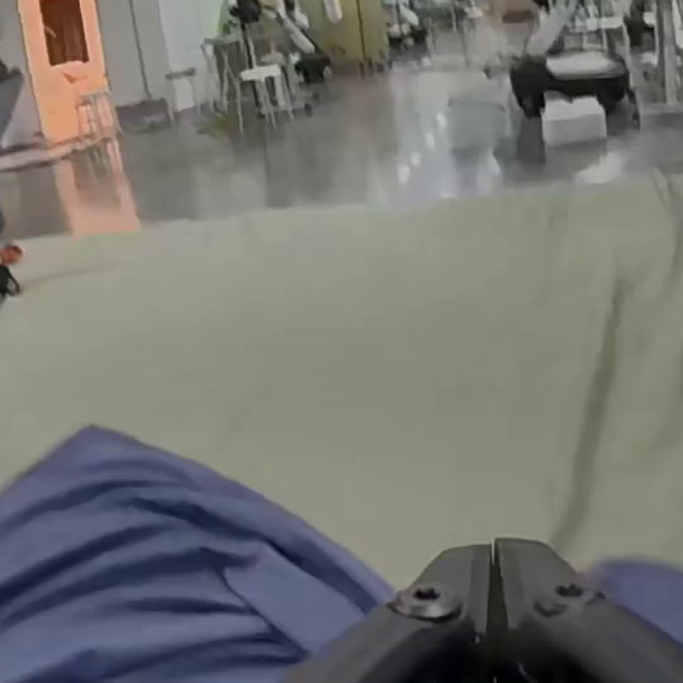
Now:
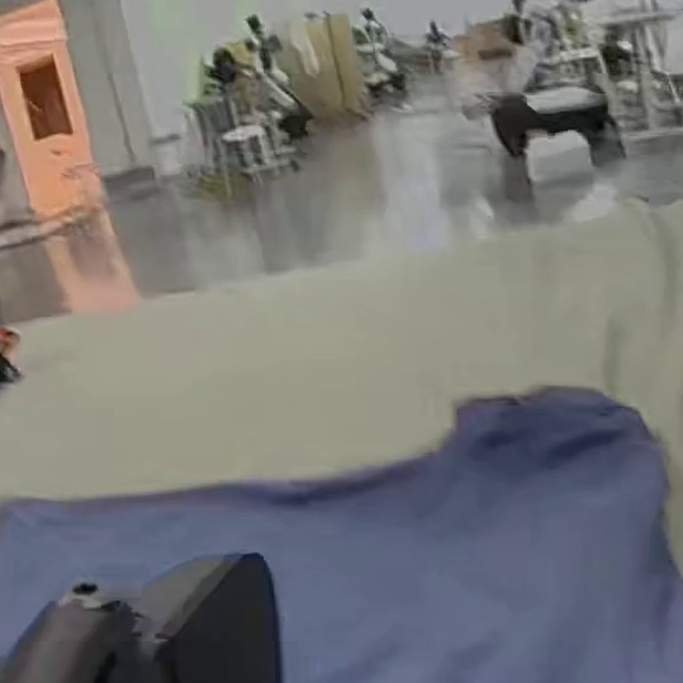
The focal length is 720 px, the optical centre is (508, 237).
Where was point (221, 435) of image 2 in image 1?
[220, 357]
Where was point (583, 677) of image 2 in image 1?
hidden
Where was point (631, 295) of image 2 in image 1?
[639, 257]
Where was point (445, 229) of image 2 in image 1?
[453, 181]
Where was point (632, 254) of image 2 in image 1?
[643, 216]
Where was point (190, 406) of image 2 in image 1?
[191, 328]
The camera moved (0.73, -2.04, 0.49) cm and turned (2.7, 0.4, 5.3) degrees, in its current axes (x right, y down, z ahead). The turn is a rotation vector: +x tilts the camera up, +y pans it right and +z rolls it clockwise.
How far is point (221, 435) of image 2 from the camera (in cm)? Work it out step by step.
In image 1: (220, 357)
Lens distortion: too large to triangulate
Depth ≈ 70.6 cm
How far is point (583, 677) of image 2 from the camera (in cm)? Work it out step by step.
In image 1: hidden, so can't triangulate
Depth ≈ 35.4 cm
